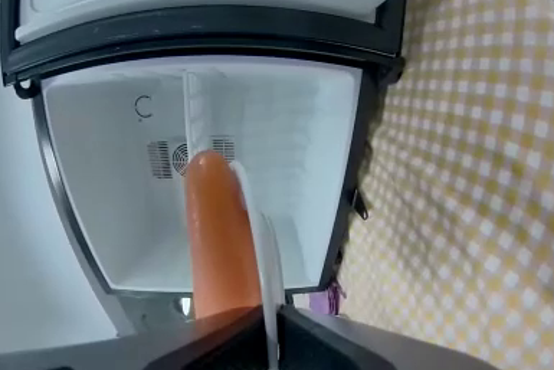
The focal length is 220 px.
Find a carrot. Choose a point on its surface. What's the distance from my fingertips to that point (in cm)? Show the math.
Where the fingertips would meet: pixel (264, 308), depth ≈ 10.7 cm
Carrot: pixel (219, 239), depth ≈ 11.0 cm
Ahead = object depth - fingertip depth = 11.0 - 10.7 = 0.3 cm
Right of the fingertips ≈ -2.3 cm
Down from the fingertips ≈ -3.5 cm
Distance = √(ahead² + right² + down²) = √(0.3² + (-2.3)² + (-3.5)²) = 4.2 cm
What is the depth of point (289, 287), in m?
0.397
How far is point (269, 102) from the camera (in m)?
0.408
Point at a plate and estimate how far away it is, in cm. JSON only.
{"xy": [265, 261], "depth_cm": 10.7}
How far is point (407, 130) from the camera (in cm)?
21.1
